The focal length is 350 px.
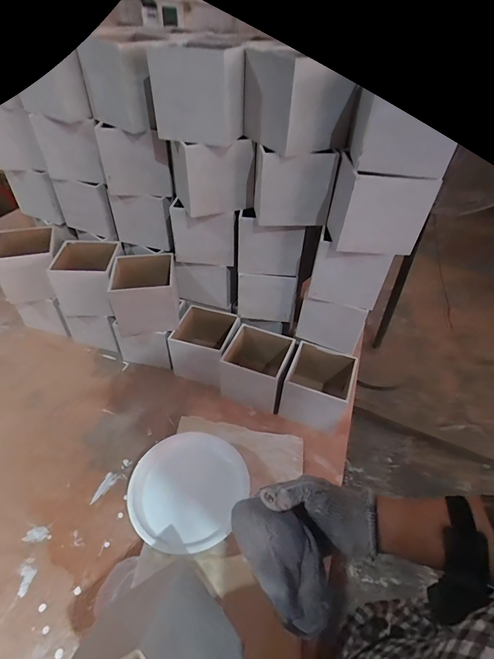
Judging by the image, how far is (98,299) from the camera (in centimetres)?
68.5

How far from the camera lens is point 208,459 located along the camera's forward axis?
55.6 centimetres

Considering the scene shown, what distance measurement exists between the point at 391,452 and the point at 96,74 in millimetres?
1400

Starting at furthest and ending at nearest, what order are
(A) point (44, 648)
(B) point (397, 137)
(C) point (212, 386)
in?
(C) point (212, 386) → (A) point (44, 648) → (B) point (397, 137)

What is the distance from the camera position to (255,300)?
0.691 meters

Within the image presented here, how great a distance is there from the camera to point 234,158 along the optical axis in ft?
1.776

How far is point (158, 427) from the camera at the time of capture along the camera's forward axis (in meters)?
0.656

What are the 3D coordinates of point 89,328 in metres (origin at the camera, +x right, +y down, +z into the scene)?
(-0.339, -0.002, 0.756)

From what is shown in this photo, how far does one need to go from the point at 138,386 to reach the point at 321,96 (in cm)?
59.3

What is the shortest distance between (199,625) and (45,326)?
70.6 cm

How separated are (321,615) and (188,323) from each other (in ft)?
1.891

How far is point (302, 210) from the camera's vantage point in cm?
57.4

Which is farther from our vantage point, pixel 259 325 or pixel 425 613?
pixel 259 325

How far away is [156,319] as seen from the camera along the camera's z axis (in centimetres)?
67.6

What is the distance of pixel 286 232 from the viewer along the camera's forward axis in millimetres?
590

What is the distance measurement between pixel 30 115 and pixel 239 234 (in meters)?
0.418

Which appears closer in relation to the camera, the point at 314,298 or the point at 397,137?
the point at 397,137

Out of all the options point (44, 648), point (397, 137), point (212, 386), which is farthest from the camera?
point (212, 386)

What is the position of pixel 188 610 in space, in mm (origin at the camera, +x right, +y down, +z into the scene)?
(-55, 264, 331)

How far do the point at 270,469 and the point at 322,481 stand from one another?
0.224 m

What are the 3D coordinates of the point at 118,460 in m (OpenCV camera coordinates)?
(-0.223, 0.226, 0.609)

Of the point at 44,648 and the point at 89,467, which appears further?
the point at 89,467

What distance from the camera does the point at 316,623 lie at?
1.059 ft
